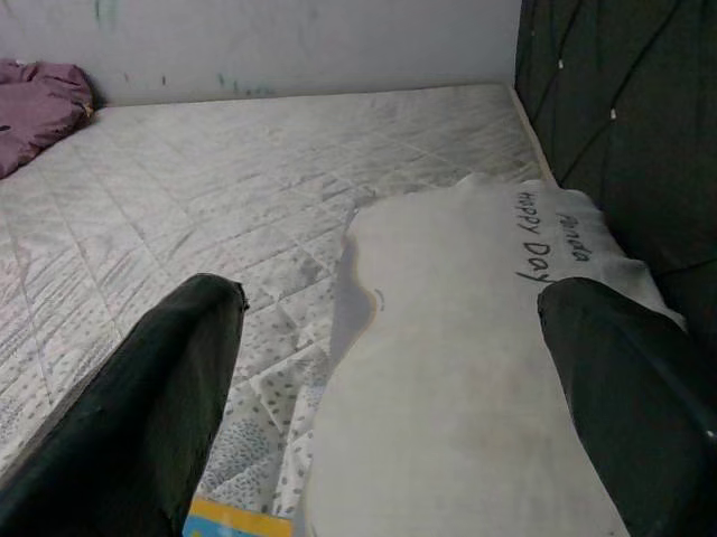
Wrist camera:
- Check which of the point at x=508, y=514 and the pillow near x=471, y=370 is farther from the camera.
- the pillow near x=471, y=370
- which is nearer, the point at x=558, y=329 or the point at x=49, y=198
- the point at x=558, y=329
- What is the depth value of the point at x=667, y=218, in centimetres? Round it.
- 44cm
